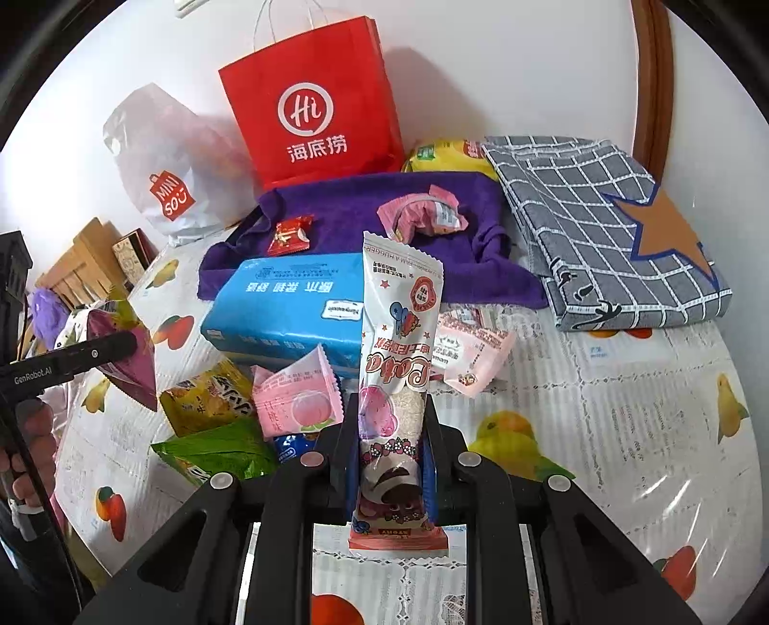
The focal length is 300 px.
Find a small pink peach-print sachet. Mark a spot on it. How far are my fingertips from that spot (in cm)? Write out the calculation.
Where the fingertips would meet: pixel (393, 408), depth: about 12.9 cm
Small pink peach-print sachet: pixel (298, 399), depth: about 17.2 cm
Forward = object depth - fingertip depth = 17.2 - 12.9 = 4.3 cm
Right of the fingertips: about -5.7 cm
Down from the fingertips: about 0.8 cm
Distance = sqrt(forward^2 + right^2 + down^2) = sqrt(4.3^2 + (-5.7)^2 + 0.8^2) = 7.2 cm
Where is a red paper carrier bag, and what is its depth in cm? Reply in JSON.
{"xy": [313, 106], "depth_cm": 31.0}
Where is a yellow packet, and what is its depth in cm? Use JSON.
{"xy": [207, 394], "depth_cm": 18.5}
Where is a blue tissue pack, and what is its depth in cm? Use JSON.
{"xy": [289, 308], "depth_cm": 19.9}
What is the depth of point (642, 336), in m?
0.20
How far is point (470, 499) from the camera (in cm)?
6.6
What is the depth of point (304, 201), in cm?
41.5
